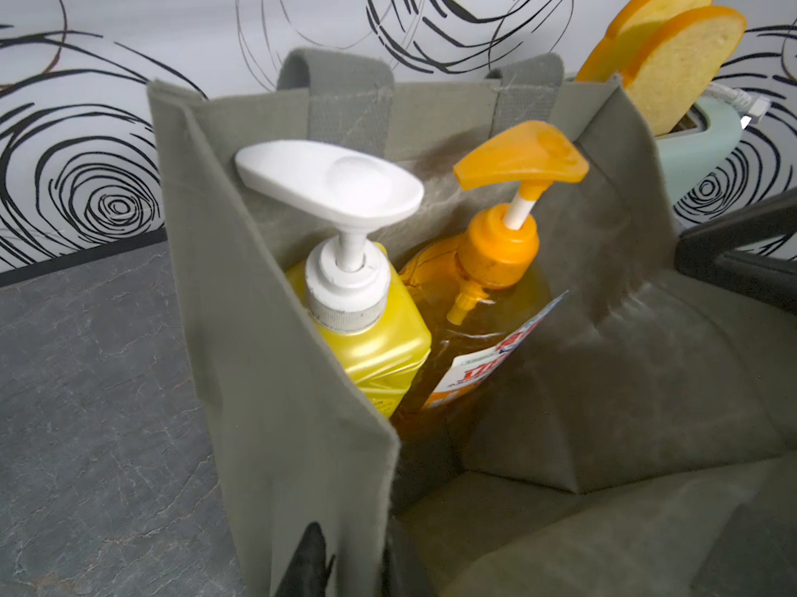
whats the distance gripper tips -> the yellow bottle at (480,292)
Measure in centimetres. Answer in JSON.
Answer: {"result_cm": 13.2}
